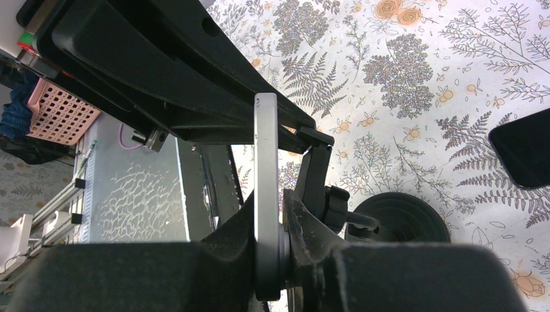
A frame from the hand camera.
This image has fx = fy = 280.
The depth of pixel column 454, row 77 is 34 centimetres.
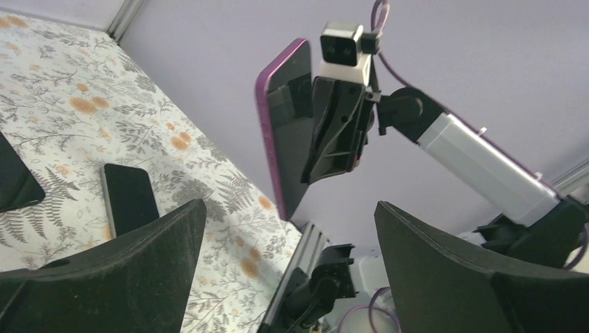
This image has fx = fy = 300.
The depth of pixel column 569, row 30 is 60 centimetres.
